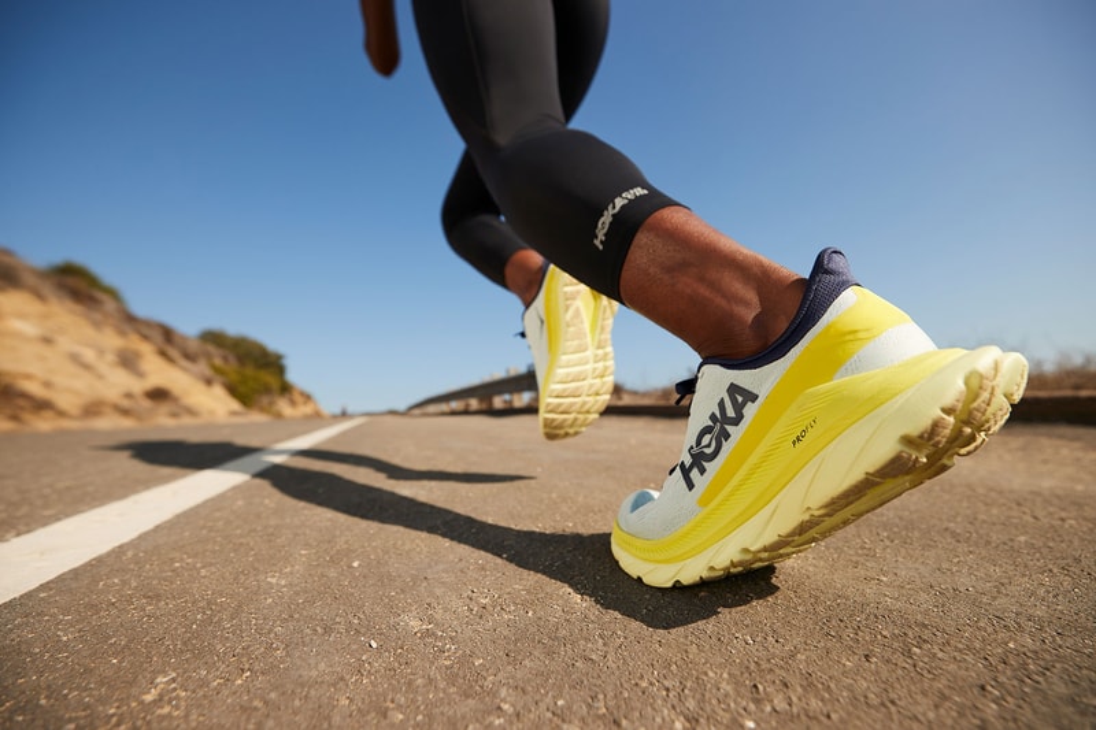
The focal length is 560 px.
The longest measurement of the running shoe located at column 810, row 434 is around 10.9 inches.
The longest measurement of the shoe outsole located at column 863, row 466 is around 9.6 inches.
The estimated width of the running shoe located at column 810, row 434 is 4.7 inches.
